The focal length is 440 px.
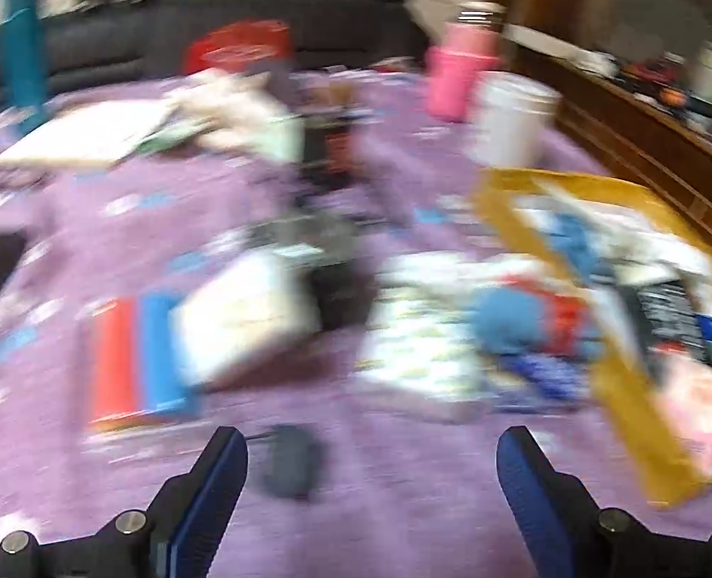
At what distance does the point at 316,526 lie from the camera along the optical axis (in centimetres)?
16.9

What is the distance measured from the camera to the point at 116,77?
114.6cm

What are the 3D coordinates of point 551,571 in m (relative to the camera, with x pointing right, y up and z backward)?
(0.038, -0.055, -0.066)

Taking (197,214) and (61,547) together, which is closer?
(61,547)

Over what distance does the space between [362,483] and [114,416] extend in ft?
0.399

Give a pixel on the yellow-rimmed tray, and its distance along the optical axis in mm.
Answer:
(629, 401), 210 mm

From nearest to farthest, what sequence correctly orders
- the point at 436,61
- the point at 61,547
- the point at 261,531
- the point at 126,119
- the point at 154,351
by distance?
the point at 61,547 → the point at 261,531 → the point at 154,351 → the point at 126,119 → the point at 436,61

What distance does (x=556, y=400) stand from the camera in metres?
0.224

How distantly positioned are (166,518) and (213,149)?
0.402 meters

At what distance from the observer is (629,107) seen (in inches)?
35.41

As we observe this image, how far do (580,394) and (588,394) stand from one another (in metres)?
0.013

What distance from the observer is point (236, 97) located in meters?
0.424

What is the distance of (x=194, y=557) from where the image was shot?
69 mm

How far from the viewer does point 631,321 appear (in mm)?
274

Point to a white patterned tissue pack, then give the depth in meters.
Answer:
(417, 337), 0.229 meters

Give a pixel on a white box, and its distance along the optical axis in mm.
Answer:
(248, 316), 196 mm

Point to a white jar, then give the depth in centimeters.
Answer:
(513, 122), 43.6 centimeters

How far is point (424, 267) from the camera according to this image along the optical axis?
239 mm

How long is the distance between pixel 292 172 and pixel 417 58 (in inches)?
53.72

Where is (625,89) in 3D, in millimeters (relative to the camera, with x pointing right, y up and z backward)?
(741, 575, -950)

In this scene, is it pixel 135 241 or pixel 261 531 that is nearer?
pixel 261 531
